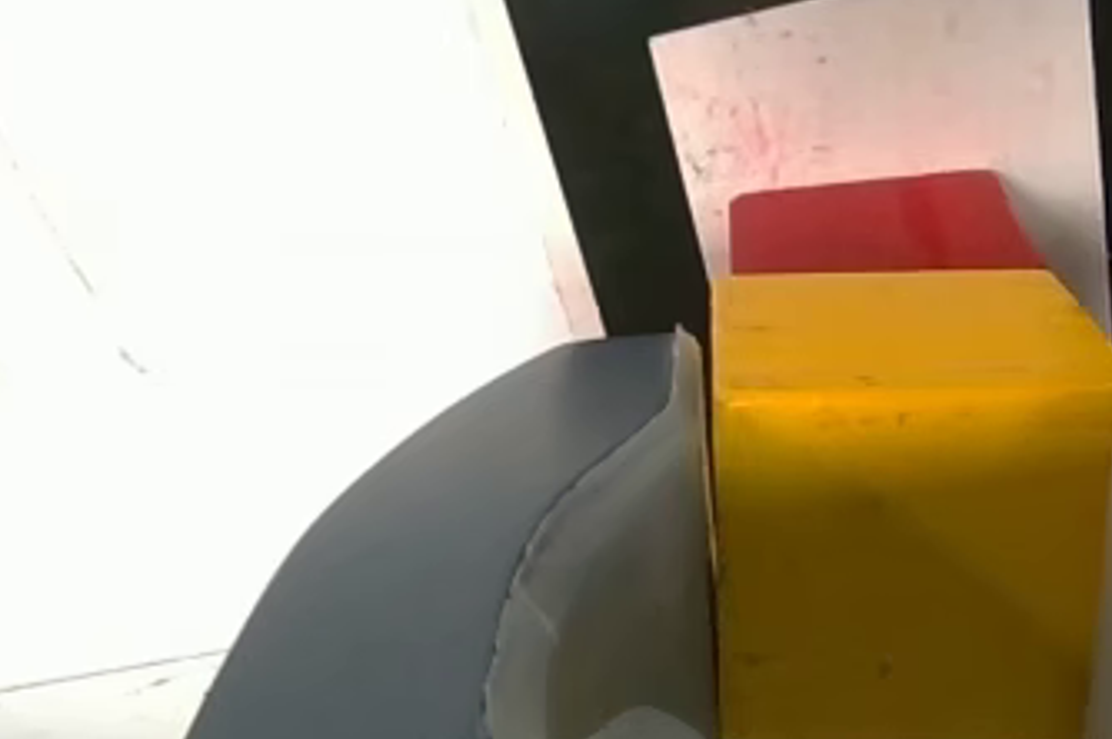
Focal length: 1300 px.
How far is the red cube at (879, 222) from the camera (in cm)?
18.0
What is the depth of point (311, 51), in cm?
18.4
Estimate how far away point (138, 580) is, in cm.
23.6
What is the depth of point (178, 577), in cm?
23.5
